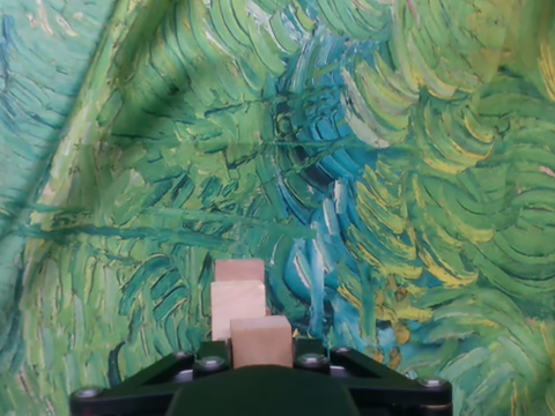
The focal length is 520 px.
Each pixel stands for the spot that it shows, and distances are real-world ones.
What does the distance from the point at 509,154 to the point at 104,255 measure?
0.941ft

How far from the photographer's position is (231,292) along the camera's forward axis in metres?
0.29

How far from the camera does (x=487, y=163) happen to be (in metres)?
0.37

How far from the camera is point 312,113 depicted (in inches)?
14.12

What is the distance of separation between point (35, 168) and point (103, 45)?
0.293 ft

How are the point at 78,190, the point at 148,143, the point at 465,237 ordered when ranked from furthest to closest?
the point at 465,237 → the point at 148,143 → the point at 78,190

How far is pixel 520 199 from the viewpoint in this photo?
1.223 ft

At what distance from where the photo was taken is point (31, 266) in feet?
1.04

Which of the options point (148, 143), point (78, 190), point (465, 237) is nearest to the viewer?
point (78, 190)

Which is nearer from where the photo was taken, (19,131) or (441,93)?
(19,131)

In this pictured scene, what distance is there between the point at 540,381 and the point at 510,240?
0.10 meters

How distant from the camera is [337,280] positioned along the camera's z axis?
35.4 cm

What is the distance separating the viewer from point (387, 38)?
1.205 feet

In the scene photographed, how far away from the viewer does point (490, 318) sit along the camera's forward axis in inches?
14.38

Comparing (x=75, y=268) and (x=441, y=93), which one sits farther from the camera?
(x=441, y=93)

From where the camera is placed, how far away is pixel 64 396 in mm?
327

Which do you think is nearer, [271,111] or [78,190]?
[78,190]

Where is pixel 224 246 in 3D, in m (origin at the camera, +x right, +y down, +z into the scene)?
(-0.035, 0.026, 0.345)

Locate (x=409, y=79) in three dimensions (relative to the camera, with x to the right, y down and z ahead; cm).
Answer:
(9.3, -9.1, 36.8)

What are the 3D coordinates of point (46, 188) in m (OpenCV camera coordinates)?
(-0.138, -0.011, 0.311)

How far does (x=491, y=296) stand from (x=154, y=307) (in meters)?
0.23

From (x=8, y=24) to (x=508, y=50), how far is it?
34.2cm

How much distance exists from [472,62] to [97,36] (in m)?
0.26
